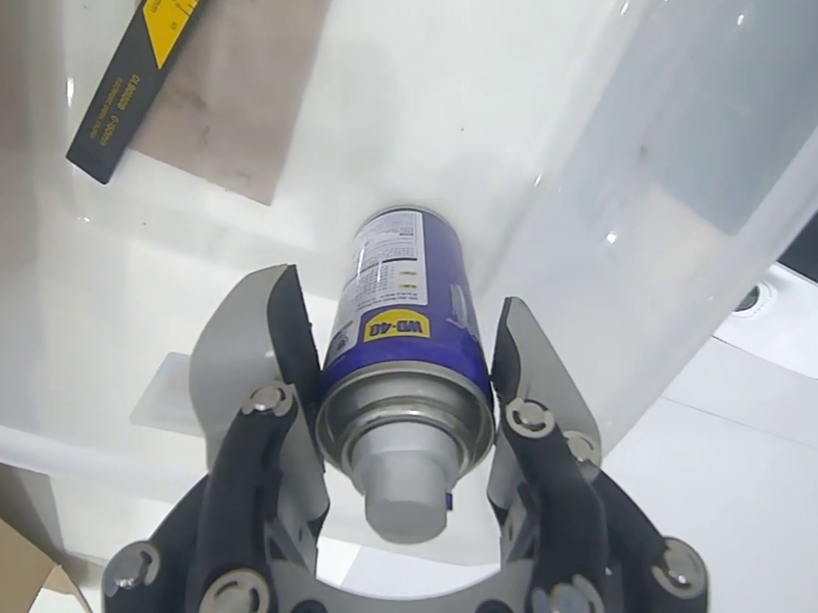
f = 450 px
[request] Does the spray can at 403,424 fit in 1.9 cm of space side to side? Yes or no?
[reply] No.
